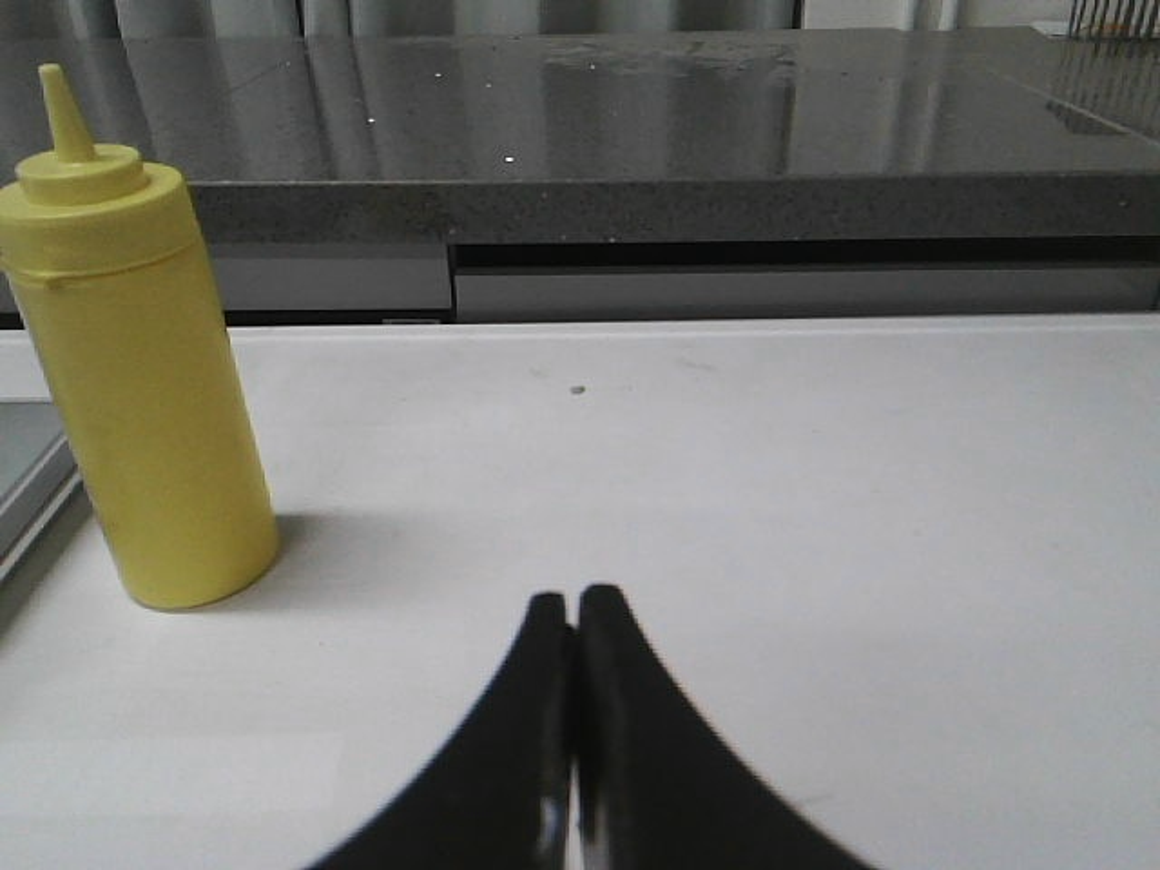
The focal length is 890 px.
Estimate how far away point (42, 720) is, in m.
0.308
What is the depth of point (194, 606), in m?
0.354
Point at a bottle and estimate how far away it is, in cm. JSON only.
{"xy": [102, 249], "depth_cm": 27.9}
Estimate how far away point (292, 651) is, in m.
0.333
